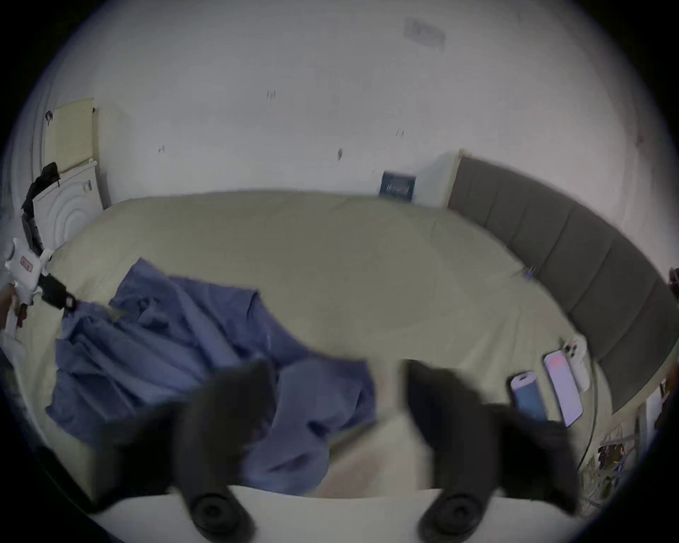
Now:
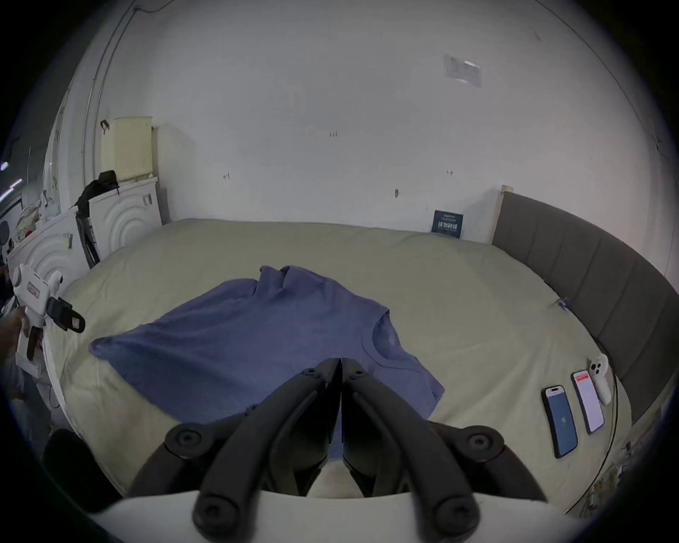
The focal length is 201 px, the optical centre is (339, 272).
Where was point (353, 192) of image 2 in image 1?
[292, 154]
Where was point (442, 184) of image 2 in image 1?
[392, 145]
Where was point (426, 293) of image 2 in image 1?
[358, 261]
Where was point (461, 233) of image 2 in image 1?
[412, 196]
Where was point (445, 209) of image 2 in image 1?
[395, 170]
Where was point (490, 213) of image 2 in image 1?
[446, 178]
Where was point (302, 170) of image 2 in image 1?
[237, 135]
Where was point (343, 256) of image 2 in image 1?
[268, 222]
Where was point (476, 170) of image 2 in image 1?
[431, 131]
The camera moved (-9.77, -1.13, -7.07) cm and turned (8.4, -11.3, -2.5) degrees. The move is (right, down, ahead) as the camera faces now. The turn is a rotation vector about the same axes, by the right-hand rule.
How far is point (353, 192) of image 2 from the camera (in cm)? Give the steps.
Match in image 1: (292, 154)
Lens distortion: too large to triangulate
Depth by eye ≈ 97.3 cm
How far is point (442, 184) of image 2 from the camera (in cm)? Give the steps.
Match in image 1: (392, 145)
Lens distortion: too large to triangulate
Depth by eye ≈ 89.2 cm
